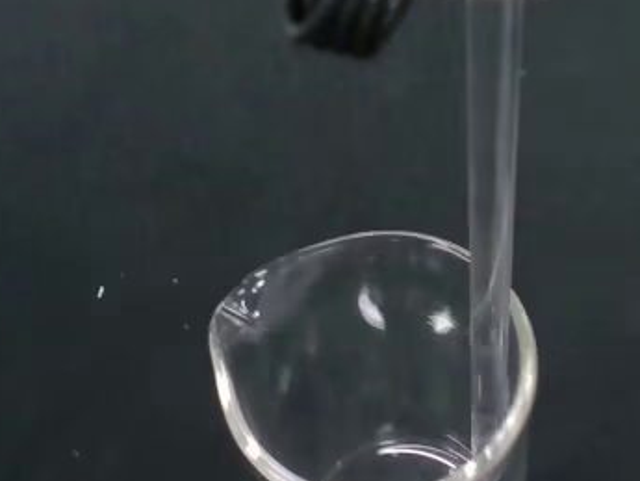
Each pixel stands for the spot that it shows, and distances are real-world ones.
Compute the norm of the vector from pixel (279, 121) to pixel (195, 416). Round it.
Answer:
0.12 meters
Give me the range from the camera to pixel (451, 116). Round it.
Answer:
0.41 meters
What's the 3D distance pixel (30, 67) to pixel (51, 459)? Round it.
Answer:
0.17 meters
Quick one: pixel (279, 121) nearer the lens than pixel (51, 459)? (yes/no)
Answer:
no
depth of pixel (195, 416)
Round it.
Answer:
0.35 meters
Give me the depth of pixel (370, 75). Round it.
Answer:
0.43 meters
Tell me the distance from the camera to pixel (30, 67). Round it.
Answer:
0.45 meters
